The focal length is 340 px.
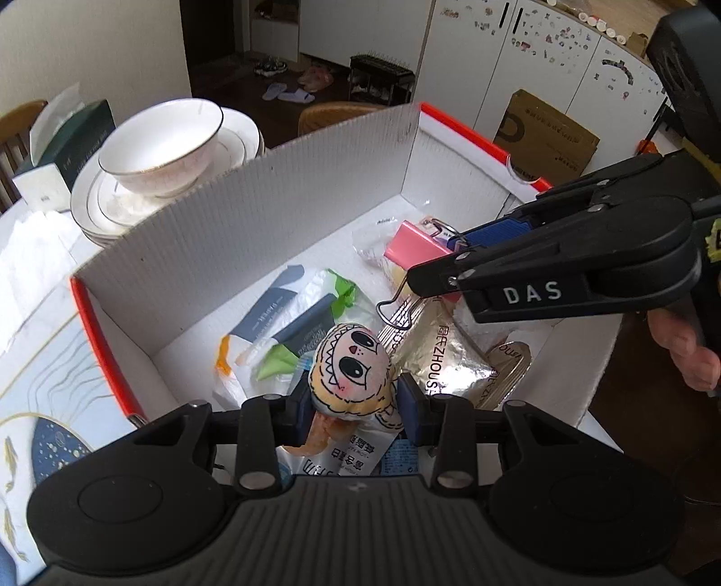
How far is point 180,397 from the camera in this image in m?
0.209

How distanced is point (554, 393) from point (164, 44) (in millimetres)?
1312

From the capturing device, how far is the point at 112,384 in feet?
0.350

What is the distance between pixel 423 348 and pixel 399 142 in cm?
17.8

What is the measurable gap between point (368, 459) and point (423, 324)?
90mm

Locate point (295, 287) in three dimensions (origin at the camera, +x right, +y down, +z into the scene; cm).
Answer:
(-4.0, -0.9, 21.9)

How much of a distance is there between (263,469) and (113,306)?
6.38 inches

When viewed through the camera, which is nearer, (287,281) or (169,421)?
(169,421)

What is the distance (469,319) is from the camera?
0.201 meters

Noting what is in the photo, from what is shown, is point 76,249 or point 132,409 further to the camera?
point 76,249

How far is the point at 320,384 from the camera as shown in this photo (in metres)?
0.134

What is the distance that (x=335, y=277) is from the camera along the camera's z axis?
0.711ft

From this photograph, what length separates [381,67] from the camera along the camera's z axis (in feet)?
5.149

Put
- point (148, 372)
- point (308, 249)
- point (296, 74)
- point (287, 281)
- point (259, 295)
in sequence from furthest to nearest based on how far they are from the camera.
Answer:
point (296, 74)
point (308, 249)
point (259, 295)
point (287, 281)
point (148, 372)

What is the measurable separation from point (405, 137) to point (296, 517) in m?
0.287

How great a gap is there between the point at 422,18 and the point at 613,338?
1912 millimetres

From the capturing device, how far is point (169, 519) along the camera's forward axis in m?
0.043

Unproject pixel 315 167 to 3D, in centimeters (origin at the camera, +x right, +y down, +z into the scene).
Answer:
(-2.9, -9.3, 22.1)

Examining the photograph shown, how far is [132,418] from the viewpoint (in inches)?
4.08

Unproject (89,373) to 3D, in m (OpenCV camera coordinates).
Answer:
(-0.216, 0.059, 0.205)

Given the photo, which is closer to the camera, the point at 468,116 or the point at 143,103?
the point at 143,103

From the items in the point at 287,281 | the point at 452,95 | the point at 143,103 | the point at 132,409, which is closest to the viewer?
the point at 132,409

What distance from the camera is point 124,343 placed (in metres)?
0.162
